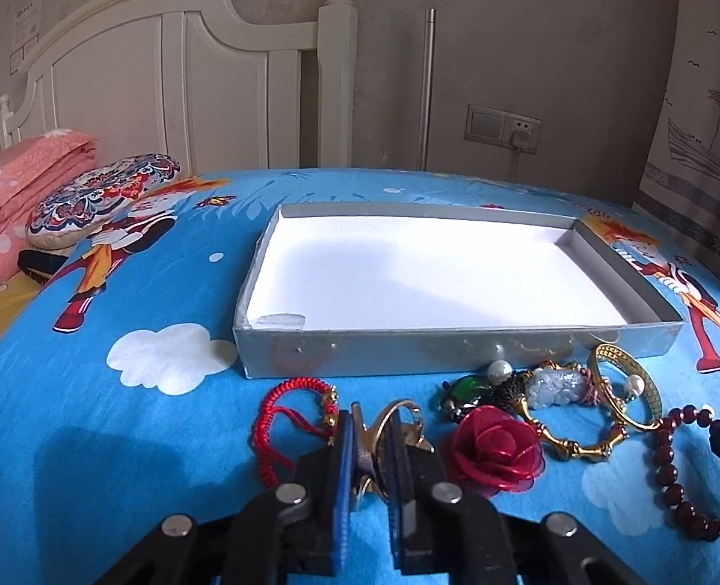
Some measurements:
Give the depth of pixel [634, 329] relative to the camera. (in millimetres) No need to be exact. Spell it out.
One hundred eighty-two millimetres.

Assess if pixel [603, 110] is at a larger distance from the camera than pixel [203, 170].
No.

Give the depth of pixel [636, 76] relative to the camera. (in millimetres) No need to be exact. Spell it out.
Five hundred eighty-seven millimetres.

Can you see whether pixel [514, 261] or pixel [160, 64] is farther from the camera?
Pixel [160, 64].

Taking depth into account, what's the distance between pixel [126, 355] and pixel [634, 329] in millimetres? No need to be exact. Spell it out.
Three hundred thirteen millimetres.

Give an estimate of the distance between pixel [160, 64] and pixel [603, 110]. (in millimetres) No need to be exact. Spell it out.
One thousand one hundred thirteen millimetres.

Distance of pixel [126, 355] from the lens in millimetres? No need to be exact. Spell it out.
One hundred ninety-four millimetres.

